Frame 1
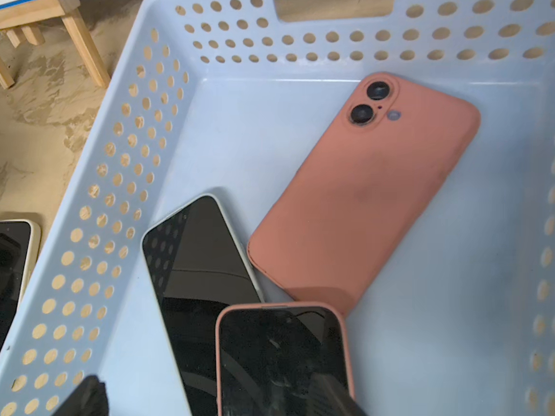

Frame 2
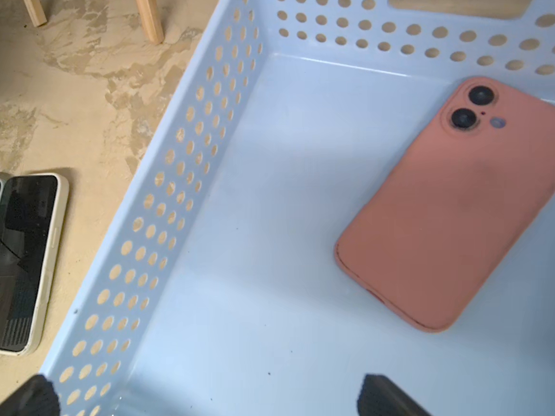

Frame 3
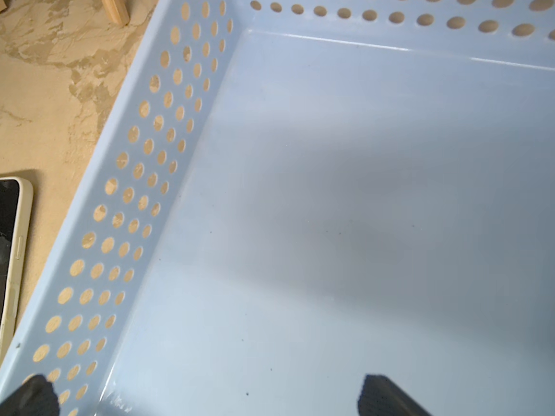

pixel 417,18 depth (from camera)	0.207 m
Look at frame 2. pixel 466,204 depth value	0.227 m
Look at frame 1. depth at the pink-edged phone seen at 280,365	0.192 m
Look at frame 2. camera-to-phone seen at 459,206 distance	0.227 m
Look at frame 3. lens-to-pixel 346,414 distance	0.184 m
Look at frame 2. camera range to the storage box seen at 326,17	0.245 m
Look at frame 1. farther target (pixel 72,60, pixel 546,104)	Pixel 72,60
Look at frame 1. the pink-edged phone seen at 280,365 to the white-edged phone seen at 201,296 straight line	0.067 m
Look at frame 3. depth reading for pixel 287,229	0.210 m
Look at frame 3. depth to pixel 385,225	0.202 m
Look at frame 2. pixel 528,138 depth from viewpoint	0.235 m
